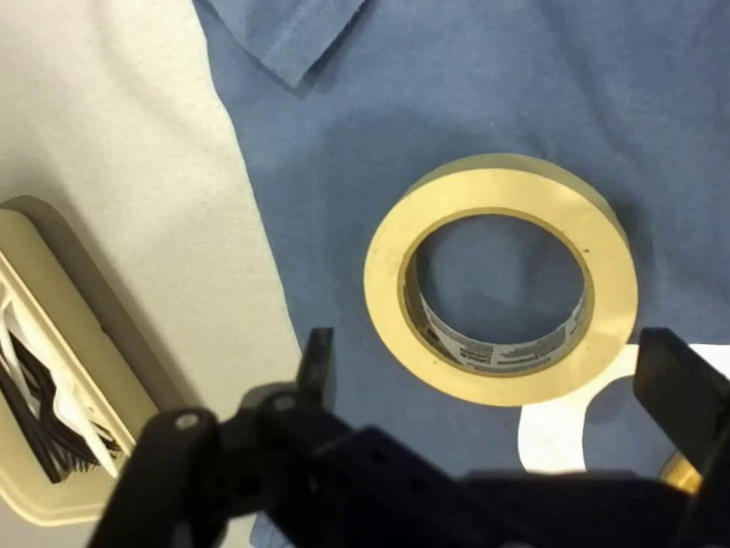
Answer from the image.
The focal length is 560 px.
1. The spot at (185, 97) and the spot at (588, 320): which one is nearer to the camera?
Options: the spot at (185, 97) | the spot at (588, 320)
the spot at (588, 320)
2. The spot at (414, 468) to the spot at (411, 111), how far?
Options: 18.2 cm | 8.8 cm
18.2 cm
3. the depth at the spot at (722, 472)?
Options: 4.8 cm | 8.7 cm
8.7 cm
4. Based on this photo, what's the distance between the spot at (187, 195) and the spot at (547, 135)?
Options: 18.8 cm | 27.6 cm
18.8 cm
